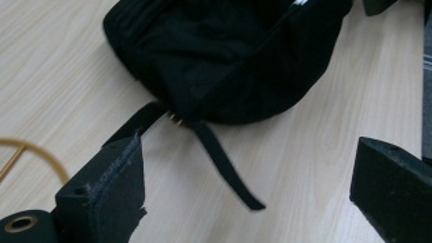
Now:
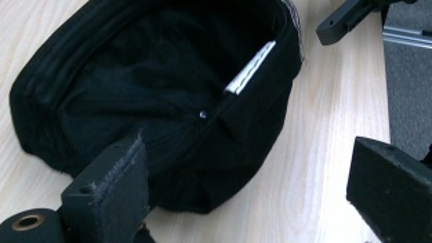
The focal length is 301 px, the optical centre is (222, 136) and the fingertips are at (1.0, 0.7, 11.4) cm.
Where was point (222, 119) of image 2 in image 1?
[289, 21]
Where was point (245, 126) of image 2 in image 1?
[302, 40]
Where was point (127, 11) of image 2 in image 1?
out of view
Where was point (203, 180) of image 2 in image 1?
[260, 82]
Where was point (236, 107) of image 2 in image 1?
[297, 18]
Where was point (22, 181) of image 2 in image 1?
[102, 91]
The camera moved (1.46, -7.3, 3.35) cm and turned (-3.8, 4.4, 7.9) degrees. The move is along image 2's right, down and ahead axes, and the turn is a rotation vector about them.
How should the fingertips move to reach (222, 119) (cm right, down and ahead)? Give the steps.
In image 1: (289, 21)
Lens distortion: small
With the camera's turn undone = (289, 21) rotated by (3.8, -4.4, -7.9) degrees = (249, -8)
Shift in y = -8 - 119 = -127 px
Pixels from centre = -8 - 136 = -144 px
Depth = (focal length · move down - pixels from centre · move ahead) / shift = (301 · (-7.3) - (-144) · 3.35) / (-127) = (-2197.3 - (-482.4)) / (-127) = -1714.9 / (-127) = 13.5 cm
Right of the camera = (x - centre x) · depth / focal length = (222 - 222) · 13.5 / 301 = 0.0 cm
Down from the camera = (y - centre y) · depth / focal length = (119 - 136) · 13.5 / 301 = -0.8 cm
From the fingertips = (right, down, depth) - fingertips = (0.0, -0.8, 13.5) - (1.0, 0.7, 11.4) = (-1.0, -1.5, 2.1) cm
Would closing now pinch that exact spot? no
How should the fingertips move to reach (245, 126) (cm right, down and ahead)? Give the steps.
In image 1: (302, 40)
Lens distortion: small
With the camera's turn undone = (302, 40) rotated by (3.8, -4.4, -7.9) degrees = (264, 11)
Shift in y = 11 - 126 = -115 px
Pixels from centre = 11 - 136 = -125 px
Depth = (focal length · move down - pixels from centre · move ahead) / shift = (301 · (-7.3) - (-125) · 3.35) / (-115) = (-2197.3 - (-418.75)) / (-115) = -1778.55 / (-115) = 15.5 cm
Right of the camera = (x - centre x) · depth / focal length = (245 - 222) · 15.5 / 301 = 1.2 cm
Down from the camera = (y - centre y) · depth / focal length = (126 - 136) · 15.5 / 301 = -0.5 cm
From the fingertips = (right, down, depth) - fingertips = (1.2, -0.5, 15.5) - (1.0, 0.7, 11.4) = (0.2, -1.2, 4.1) cm
Would closing now pinch that exact spot? no
